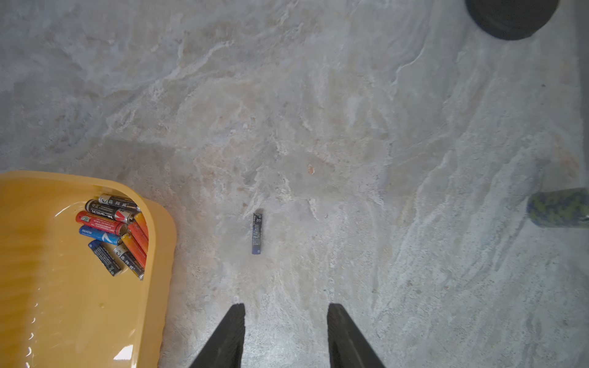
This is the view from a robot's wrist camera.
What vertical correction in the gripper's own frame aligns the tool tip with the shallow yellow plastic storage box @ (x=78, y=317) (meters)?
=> Down by 0.127 meters.
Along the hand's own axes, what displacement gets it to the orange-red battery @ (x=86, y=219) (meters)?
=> Left by 0.220 meters; down by 0.036 meters; forward by 0.127 meters.
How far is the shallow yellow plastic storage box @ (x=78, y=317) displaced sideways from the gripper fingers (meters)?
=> Left by 0.230 meters.
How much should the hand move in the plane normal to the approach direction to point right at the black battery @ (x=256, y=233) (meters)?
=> Left by 0.035 meters; down by 0.053 meters.
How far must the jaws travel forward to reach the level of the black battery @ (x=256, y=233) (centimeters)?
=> About 12.7 centimeters.
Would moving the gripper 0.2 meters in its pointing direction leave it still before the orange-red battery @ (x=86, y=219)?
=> No.
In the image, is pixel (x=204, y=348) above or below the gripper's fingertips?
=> Below.
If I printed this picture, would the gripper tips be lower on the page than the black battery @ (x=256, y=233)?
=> Yes.
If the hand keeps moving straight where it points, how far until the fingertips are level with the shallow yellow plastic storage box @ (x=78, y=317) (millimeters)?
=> About 82 millimeters.
